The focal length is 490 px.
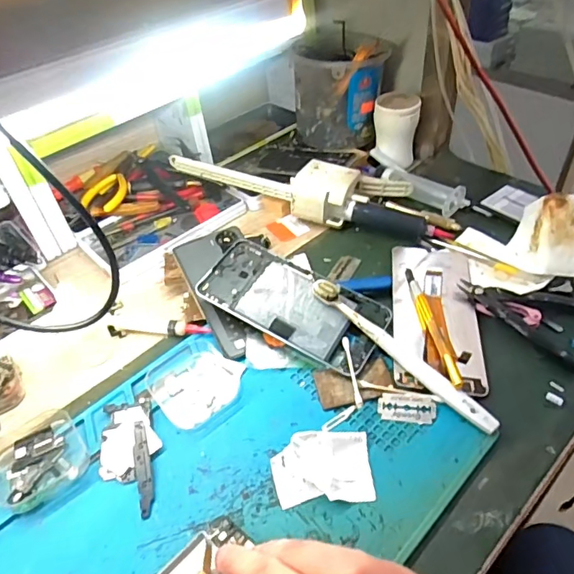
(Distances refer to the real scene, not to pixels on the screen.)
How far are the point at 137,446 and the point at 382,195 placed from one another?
14.64 inches

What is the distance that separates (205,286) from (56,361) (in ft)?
0.505

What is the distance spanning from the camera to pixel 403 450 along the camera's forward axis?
0.354 meters

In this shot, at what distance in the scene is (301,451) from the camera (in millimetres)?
343

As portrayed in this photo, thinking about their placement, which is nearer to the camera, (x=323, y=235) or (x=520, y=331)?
(x=520, y=331)

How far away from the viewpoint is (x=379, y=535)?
31.3cm

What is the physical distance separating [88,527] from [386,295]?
0.297 metres

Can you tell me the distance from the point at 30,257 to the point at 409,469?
1.454 feet

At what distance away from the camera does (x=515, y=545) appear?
22.57 inches

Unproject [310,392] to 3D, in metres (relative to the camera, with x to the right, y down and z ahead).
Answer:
(0.019, 0.085, 0.396)

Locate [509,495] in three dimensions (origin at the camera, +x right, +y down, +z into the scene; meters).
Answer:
(0.147, 0.138, 0.324)

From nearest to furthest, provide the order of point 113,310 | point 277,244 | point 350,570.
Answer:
1. point 350,570
2. point 113,310
3. point 277,244

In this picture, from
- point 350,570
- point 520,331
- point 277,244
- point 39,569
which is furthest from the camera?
point 277,244

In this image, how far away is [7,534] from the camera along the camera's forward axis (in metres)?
0.332

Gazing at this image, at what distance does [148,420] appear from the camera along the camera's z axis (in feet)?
1.249

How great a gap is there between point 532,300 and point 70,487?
40.4 centimetres

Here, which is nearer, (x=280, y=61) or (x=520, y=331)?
(x=520, y=331)

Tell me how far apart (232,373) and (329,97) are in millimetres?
373

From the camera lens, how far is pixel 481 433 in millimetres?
353

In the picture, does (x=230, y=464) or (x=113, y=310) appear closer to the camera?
(x=230, y=464)

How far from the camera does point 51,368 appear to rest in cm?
44.6

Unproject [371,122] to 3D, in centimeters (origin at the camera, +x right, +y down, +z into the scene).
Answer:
(10.7, -20.9, 62.4)

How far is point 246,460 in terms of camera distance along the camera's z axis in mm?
359
